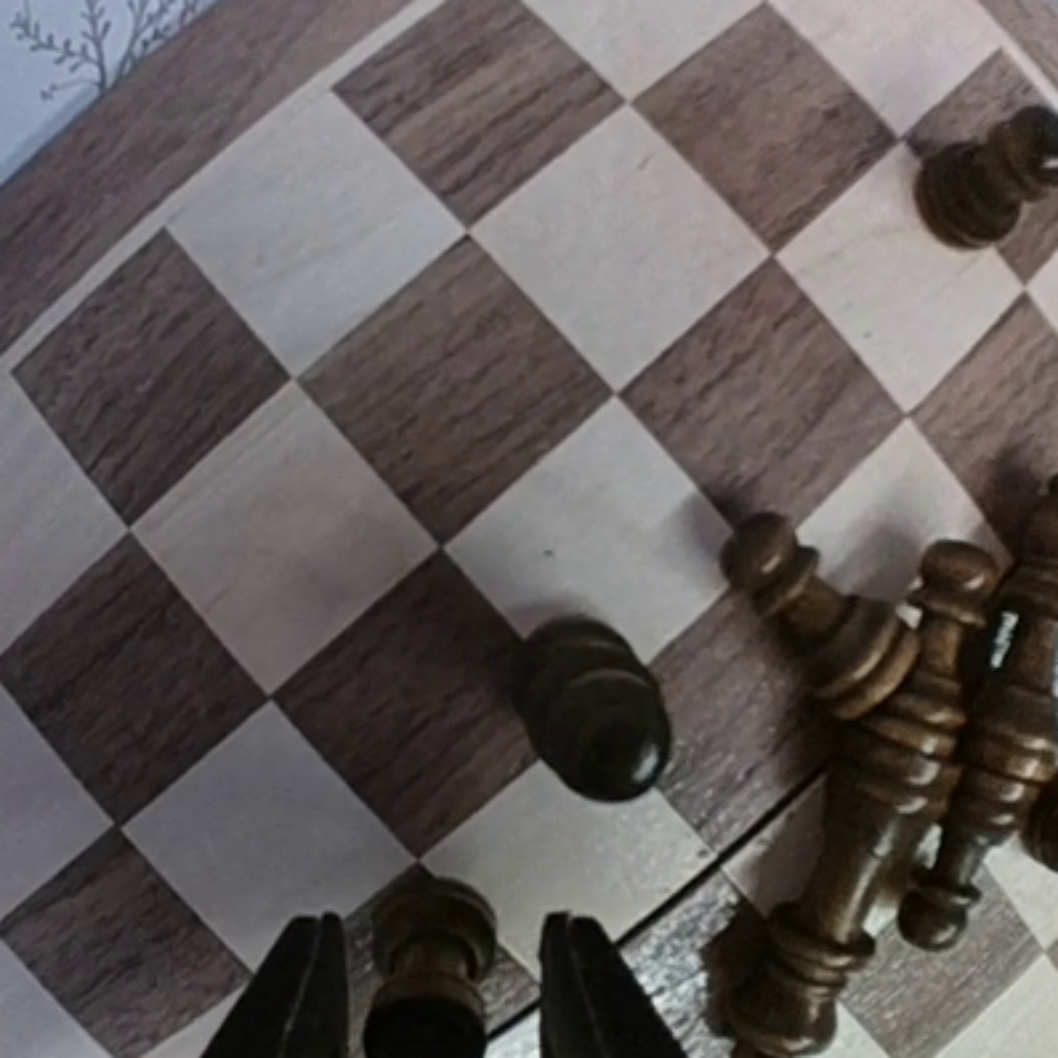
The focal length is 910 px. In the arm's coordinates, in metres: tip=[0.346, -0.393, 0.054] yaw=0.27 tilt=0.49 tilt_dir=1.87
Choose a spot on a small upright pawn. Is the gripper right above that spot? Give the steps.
Small upright pawn: pixel (429, 1019)
Where the gripper would land: (444, 953)
Offset right in the image: about -0.001 m
Offset up in the image: about -0.004 m
Image right, in the arm's axes = (cos(yaw), sin(yaw)) = (cos(0.27), sin(0.27)) = (0.964, 0.267)
Image up, in the arm's axes = (-sin(yaw), cos(yaw)) = (-0.267, 0.964)
Move = offset right * image right + offset up * image up = -0.001 * (0.964, 0.267) + (-0.004) * (-0.267, 0.964) = (0.000, -0.004) m
Target = tip + move = (0.346, -0.393) + (0.000, -0.004) = (0.346, -0.397) m
Length of the move = sqrt(0.000^2 + (-0.004)^2) = 0.004 m
Lined up (within 0.02 m)? 0.004 < 0.02, so yes
